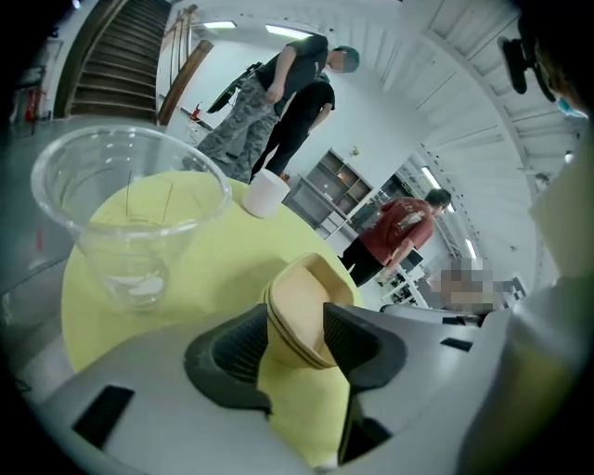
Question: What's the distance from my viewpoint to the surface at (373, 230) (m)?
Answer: 1.044 meters

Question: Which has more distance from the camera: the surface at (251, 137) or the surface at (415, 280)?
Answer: the surface at (415, 280)

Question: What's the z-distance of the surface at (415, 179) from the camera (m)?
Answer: 2.648 meters

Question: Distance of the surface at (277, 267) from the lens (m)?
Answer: 0.242 meters

